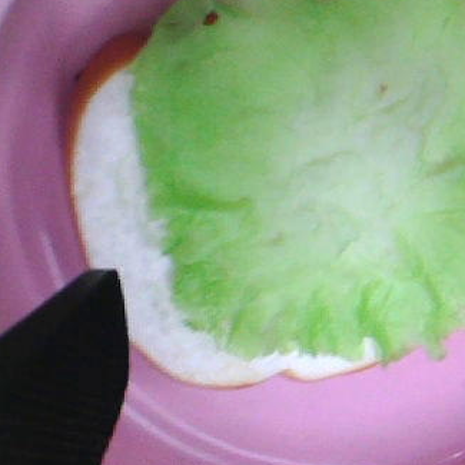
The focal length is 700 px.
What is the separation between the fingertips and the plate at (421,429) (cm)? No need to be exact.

About 12 cm.

